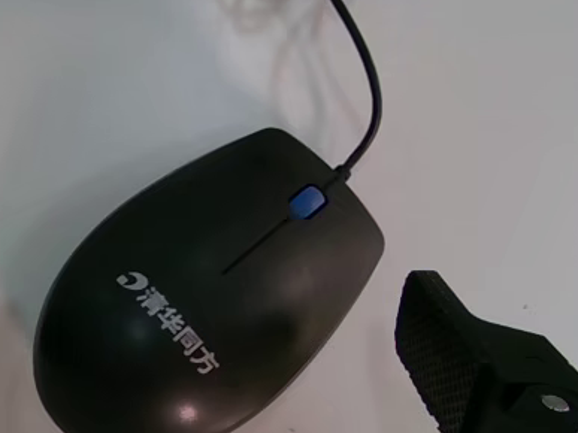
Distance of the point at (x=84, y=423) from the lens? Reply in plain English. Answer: About 6.0 inches.
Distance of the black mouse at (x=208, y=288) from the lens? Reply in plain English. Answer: About 6.6 inches.
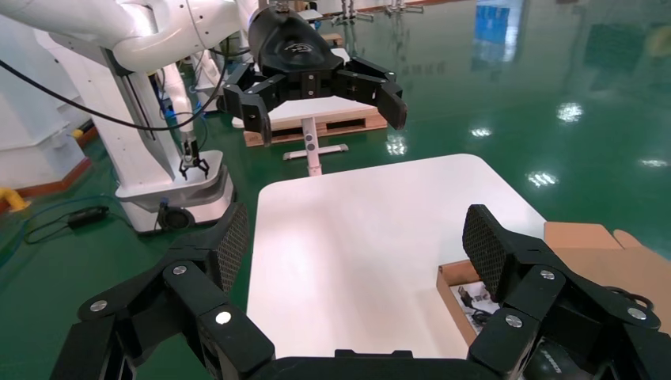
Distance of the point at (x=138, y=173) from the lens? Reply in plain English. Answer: About 66.4 inches.
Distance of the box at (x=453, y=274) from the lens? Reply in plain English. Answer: About 22.0 inches.
